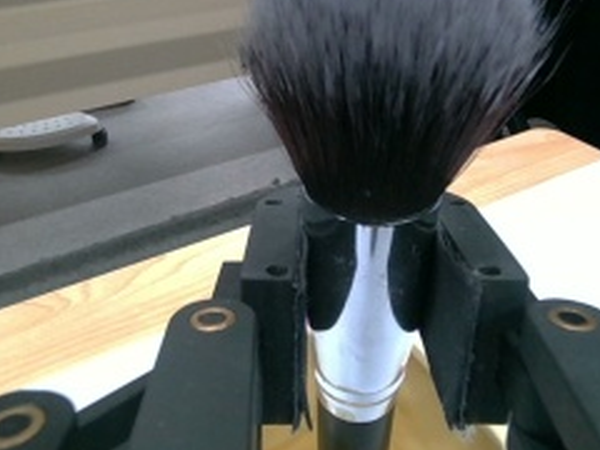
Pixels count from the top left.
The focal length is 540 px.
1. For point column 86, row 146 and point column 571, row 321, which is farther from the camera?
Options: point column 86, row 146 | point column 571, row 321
point column 86, row 146
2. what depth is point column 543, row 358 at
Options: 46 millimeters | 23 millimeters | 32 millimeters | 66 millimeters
66 millimeters
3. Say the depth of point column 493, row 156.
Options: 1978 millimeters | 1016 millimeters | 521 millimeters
521 millimeters
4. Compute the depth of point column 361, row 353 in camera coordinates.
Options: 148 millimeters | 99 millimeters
99 millimeters
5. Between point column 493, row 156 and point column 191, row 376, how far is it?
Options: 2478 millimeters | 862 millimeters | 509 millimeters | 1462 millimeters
509 millimeters
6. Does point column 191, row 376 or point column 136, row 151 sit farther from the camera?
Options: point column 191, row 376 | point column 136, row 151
point column 136, row 151
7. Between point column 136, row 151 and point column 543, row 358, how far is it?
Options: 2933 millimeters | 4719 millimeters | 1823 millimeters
1823 millimeters
